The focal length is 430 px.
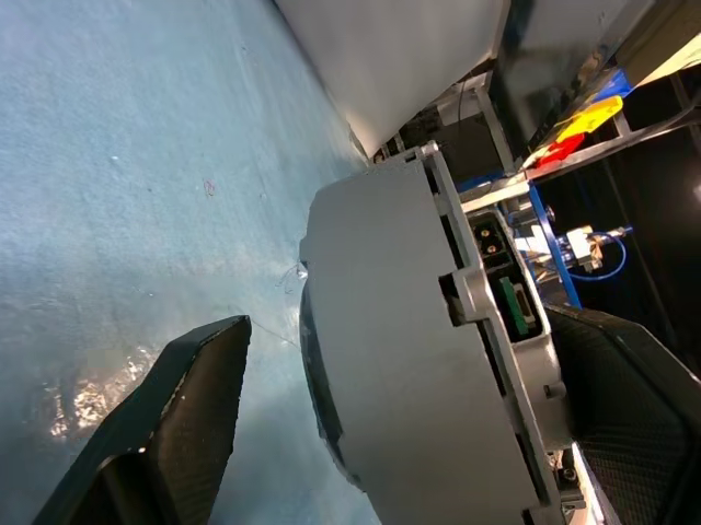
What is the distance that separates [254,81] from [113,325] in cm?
28.3

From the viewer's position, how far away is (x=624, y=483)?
0.234ft

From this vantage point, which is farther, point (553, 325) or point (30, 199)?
point (30, 199)

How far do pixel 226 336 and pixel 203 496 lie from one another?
30 mm

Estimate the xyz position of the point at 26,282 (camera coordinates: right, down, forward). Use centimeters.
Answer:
(-8.0, 0.4, 10.5)

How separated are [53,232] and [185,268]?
60 millimetres

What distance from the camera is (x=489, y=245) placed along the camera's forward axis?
3.85 inches

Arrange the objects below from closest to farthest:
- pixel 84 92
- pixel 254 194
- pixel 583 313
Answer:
pixel 583 313 < pixel 84 92 < pixel 254 194

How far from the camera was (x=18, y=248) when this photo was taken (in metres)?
0.106

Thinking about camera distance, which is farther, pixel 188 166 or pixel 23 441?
pixel 188 166

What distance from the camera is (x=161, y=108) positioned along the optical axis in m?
0.199

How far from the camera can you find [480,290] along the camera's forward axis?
7.8 cm

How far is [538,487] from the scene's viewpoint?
71mm

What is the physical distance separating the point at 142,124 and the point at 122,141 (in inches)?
0.88

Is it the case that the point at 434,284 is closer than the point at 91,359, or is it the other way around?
the point at 434,284

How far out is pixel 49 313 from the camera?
0.109 m

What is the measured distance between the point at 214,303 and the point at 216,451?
0.112 m

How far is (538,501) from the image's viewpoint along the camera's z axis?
0.070 m

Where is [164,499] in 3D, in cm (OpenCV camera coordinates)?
(-2.8, 3.5, 6.4)

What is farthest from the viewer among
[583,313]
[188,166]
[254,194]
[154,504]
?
[254,194]

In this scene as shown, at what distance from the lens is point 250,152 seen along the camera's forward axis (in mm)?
294

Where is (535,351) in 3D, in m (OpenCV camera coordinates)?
(0.035, 0.017, 0.084)
